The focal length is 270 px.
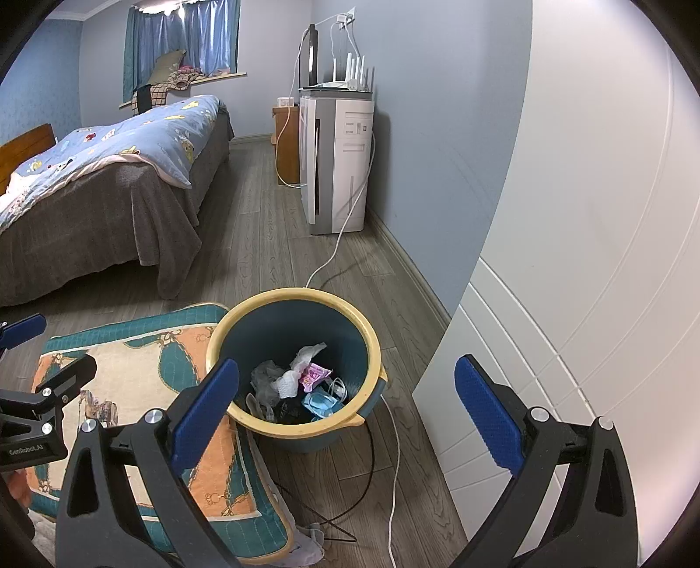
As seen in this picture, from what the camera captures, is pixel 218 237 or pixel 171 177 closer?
pixel 171 177

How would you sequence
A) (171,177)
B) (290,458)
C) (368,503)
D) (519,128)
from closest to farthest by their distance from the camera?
(519,128) → (368,503) → (290,458) → (171,177)

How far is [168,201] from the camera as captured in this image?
71.0 centimetres

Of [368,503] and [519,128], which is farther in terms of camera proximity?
[368,503]

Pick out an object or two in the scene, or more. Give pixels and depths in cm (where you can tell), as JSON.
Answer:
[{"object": "cushion", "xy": [131, 372], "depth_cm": 33.8}, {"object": "pink wrapper", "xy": [316, 376], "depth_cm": 47.8}, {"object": "blue face mask", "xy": [322, 402], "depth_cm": 45.5}, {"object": "grey scrap", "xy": [311, 546]}]

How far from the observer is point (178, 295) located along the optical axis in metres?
0.803

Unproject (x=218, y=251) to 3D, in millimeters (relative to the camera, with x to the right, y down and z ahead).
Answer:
(-522, -141, 1006)

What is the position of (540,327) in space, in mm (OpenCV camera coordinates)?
(209, 45, 231)

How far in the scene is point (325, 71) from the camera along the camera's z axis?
1.051 metres

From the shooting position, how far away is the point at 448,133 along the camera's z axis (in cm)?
56.1

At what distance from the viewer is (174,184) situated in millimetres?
693

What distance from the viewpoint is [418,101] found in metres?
0.643

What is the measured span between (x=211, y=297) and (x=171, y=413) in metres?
0.841

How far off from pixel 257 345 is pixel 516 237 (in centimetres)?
44.7

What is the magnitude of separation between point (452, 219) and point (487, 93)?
0.333 m

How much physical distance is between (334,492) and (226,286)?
707mm

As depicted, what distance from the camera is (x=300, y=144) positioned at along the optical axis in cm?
109.8

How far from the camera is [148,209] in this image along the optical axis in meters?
0.627
